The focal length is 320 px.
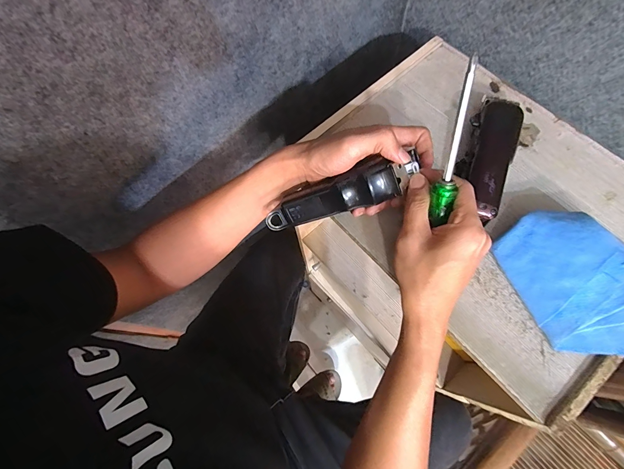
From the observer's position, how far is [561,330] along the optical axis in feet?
0.98

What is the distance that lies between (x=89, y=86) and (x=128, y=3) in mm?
89

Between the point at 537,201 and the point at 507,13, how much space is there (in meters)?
0.25

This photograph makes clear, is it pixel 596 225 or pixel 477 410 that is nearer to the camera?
pixel 596 225

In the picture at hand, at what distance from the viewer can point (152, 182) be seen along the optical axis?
1.519 ft

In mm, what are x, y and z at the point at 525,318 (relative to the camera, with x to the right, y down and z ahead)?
(220, 86, 325)

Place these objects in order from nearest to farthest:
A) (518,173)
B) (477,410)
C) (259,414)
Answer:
1. (518,173)
2. (259,414)
3. (477,410)

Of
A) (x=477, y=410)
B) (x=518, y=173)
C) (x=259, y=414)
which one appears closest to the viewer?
(x=518, y=173)

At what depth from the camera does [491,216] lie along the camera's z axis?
0.34m

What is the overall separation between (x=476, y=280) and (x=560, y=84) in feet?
0.95

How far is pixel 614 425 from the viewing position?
0.67 metres

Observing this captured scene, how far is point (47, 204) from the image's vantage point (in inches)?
14.71

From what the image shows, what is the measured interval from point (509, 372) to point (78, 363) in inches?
14.82

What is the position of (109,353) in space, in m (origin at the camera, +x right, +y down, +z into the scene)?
(-0.169, 0.100, 0.264)

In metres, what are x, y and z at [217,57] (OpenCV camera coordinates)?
(-0.117, -0.220, 0.393)

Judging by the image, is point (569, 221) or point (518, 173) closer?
point (569, 221)

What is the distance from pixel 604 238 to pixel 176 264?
45.7cm

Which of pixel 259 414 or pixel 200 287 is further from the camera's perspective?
pixel 200 287

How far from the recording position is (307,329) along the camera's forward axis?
1.20 metres

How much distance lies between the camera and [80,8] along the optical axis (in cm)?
27.2

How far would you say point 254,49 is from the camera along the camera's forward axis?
0.42 m

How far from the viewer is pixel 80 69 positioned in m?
0.30

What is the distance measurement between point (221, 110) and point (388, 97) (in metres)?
0.24
